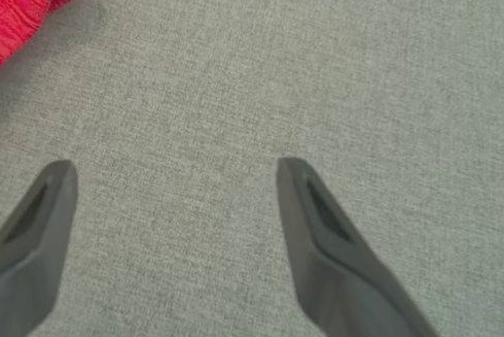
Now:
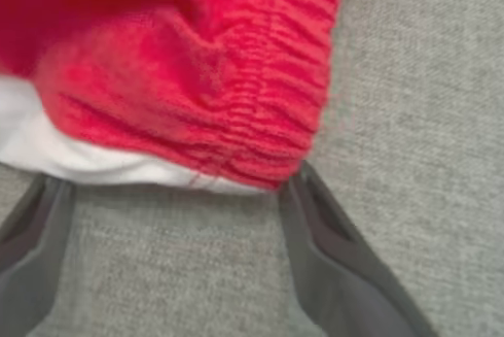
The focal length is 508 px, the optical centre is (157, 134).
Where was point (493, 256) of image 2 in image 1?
hidden
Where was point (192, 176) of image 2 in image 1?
out of view
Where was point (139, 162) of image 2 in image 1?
out of view
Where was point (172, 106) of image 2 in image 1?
out of view
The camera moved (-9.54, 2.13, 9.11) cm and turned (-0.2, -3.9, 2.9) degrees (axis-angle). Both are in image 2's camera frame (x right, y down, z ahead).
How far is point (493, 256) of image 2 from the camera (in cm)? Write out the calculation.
Match in image 1: hidden, so can't triangulate
Estimated depth ≈ 10.4 cm
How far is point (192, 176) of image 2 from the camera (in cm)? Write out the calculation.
Match in image 1: out of view, so can't triangulate
Estimated depth ≈ 9.5 cm
